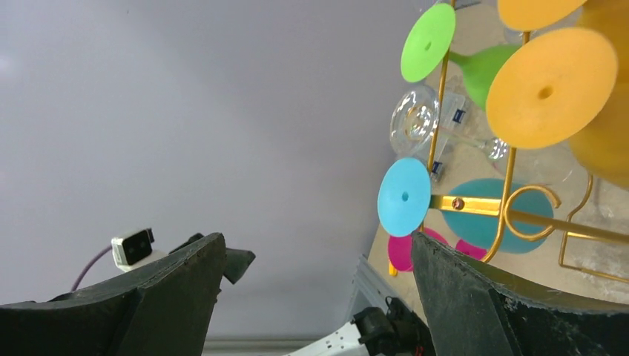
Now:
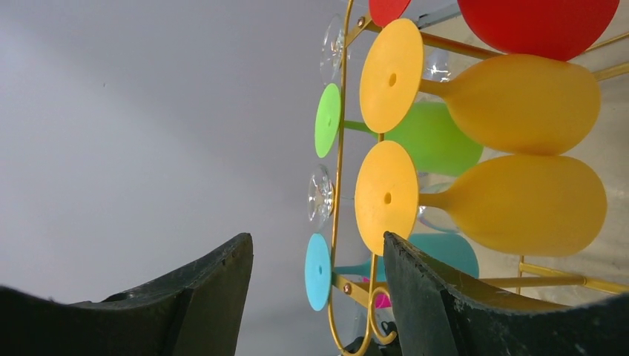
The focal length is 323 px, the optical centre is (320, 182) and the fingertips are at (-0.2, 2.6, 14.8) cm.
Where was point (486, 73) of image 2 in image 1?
out of view
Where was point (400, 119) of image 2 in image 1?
[571, 11]
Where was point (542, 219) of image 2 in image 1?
out of view
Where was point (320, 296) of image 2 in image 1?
[404, 222]
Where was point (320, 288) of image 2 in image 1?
[405, 214]
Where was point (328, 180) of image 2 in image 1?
[432, 98]
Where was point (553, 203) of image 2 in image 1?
out of view
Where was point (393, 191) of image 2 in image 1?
[559, 82]
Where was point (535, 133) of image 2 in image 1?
out of view
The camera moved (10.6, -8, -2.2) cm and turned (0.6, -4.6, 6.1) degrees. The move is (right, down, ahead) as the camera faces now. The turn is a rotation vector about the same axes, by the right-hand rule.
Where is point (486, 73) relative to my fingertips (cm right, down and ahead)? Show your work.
Match in image 1: out of view, so can't triangulate
Depth ≈ 24.0 cm
Right of the camera ≈ 12.5 cm
Down from the camera ≈ -8.2 cm
From the fingertips = (right, down, depth) - fingertips = (12.5, -8.2, 24.0) - (-0.2, 2.6, 14.8) = (12.7, -10.8, 9.2) cm
Between the fingers? no
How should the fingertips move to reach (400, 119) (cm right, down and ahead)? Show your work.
Match in image 1: (571, 11)
Lens distortion: small
Without the rotation = (571, 11) rotated by (-0.6, 4.6, -6.1) degrees = (592, -25)
Disparity in x = 592 - 400 = 192 px
Pixels from centre = 592 - 320 = 272 px
Depth = (focal length · move right - pixels from centre · move ahead) / disparity = (323 · 10.6 - 272 · (-2.2)) / 192 = (3423.8 - (-598.4)) / 192 = 4022.2 / 192 = 20.9 cm
Right of the camera = (x - centre x) · depth / focal length = (400 - 320) · 20.9 / 323 = 5.2 cm
Down from the camera = (y - centre y) · depth / focal length = (119 - 182) · 20.9 / 323 = -4.1 cm
From the fingertips = (right, down, depth) - fingertips = (5.2, -4.1, 20.9) - (-0.2, 2.6, 14.8) = (5.4, -6.7, 6.1) cm
Between the fingers? no
